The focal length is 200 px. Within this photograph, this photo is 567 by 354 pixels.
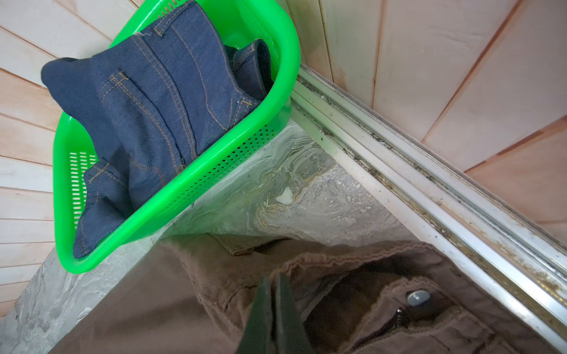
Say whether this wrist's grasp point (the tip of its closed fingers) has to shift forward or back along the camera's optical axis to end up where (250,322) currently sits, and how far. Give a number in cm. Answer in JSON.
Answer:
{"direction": "back", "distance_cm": 2.8}

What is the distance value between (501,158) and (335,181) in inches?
5.19

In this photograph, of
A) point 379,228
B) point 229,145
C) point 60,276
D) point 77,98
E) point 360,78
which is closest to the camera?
point 229,145

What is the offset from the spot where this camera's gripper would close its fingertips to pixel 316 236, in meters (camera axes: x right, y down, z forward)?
(0.051, 0.014, 0.122)

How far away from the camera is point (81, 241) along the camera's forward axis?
243mm

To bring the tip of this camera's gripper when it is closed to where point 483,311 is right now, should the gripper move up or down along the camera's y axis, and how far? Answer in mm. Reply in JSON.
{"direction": "down", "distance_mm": 42}

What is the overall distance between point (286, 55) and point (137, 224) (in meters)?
0.206

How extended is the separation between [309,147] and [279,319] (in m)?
0.193

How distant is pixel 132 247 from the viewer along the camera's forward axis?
1.124 ft

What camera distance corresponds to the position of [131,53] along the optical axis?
234mm

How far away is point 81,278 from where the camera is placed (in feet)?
1.290

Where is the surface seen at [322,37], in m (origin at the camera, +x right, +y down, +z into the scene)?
(0.059, -0.146, 0.226)

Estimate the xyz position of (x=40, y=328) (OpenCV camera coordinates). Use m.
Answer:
(-0.496, 0.314, 0.427)

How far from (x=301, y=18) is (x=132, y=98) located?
0.222 metres

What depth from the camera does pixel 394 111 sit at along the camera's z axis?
0.743 ft

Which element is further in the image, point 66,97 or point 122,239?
point 66,97

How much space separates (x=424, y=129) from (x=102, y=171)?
15.46 inches

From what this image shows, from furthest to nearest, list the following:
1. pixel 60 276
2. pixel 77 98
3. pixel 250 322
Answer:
pixel 60 276
pixel 77 98
pixel 250 322

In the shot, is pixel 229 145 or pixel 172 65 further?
pixel 172 65

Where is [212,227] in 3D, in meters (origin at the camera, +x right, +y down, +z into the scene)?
(-0.081, 0.070, 0.278)

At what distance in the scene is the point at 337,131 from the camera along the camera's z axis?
24.6 centimetres

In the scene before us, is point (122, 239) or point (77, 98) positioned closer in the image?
point (122, 239)

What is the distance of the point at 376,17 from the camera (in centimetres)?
15.3

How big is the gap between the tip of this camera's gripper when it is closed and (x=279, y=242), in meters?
0.132

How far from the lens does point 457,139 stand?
0.604 feet

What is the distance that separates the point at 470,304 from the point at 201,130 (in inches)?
10.25

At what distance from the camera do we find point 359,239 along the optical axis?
19.9 cm
